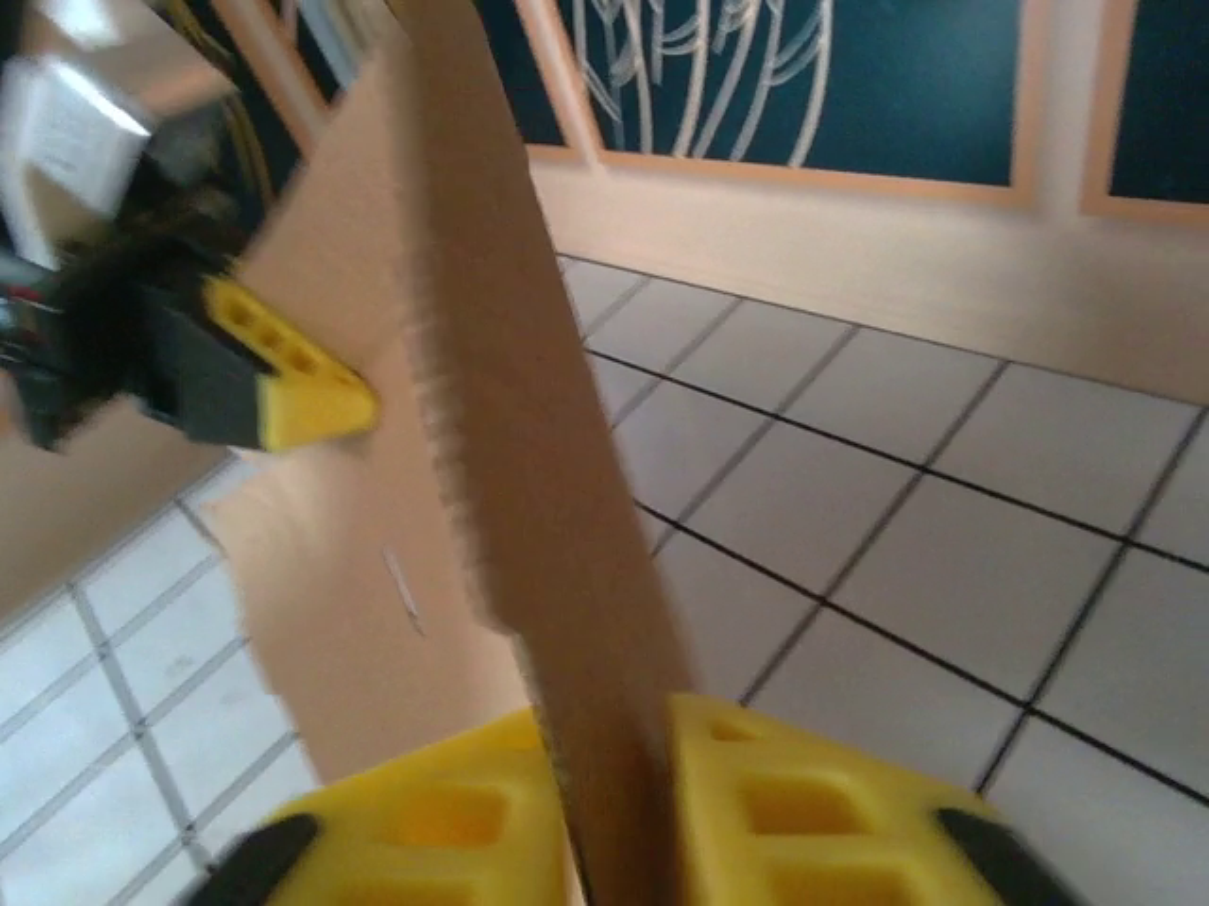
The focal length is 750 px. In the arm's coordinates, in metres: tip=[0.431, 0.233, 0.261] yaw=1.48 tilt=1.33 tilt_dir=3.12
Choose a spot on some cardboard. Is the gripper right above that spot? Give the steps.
Cardboard: pixel (550, 493)
Going straight down, the gripper lands at: (620, 736)
Gap right in the image ≈ 0.001 m
Gap up in the image ≈ 0.012 m
Image right, in the arm's axes = (cos(yaw), sin(yaw)) = (cos(1.48), sin(1.48)) = (0.091, 0.996)
Image up, in the arm's axes = (-sin(yaw), cos(yaw)) = (-0.996, 0.091)
Move = gap right · image right + gap up · image up = 0.001 · (0.091, 0.996) + 0.012 · (-0.996, 0.091) = (-0.012, 0.002) m
Target = tip + move = (0.431, 0.233) + (-0.012, 0.002) = (0.419, 0.235) m
Length of the move = √((-0.012)² + 0.002²) = 0.012 m
Lined up (within 0.02 m)? 0.012 < 0.02, so yes
